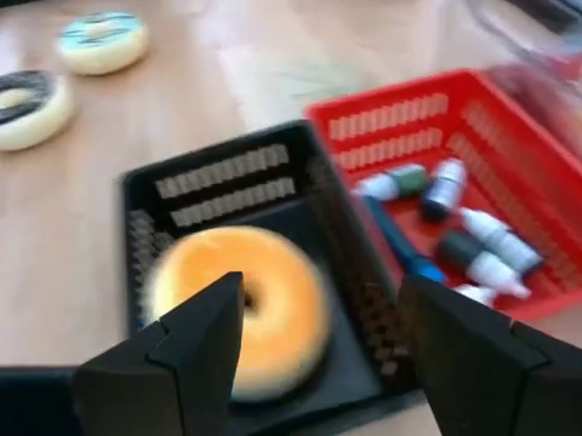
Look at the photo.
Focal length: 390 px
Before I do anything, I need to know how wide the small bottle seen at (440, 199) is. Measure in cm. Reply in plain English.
I'd say 2.0cm.
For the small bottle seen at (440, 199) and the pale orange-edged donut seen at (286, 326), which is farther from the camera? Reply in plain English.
Farther: the small bottle
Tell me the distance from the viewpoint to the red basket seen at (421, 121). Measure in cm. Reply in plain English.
It's about 25.9cm away.
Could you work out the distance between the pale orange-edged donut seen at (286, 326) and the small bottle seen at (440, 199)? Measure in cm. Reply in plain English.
About 12.4cm.
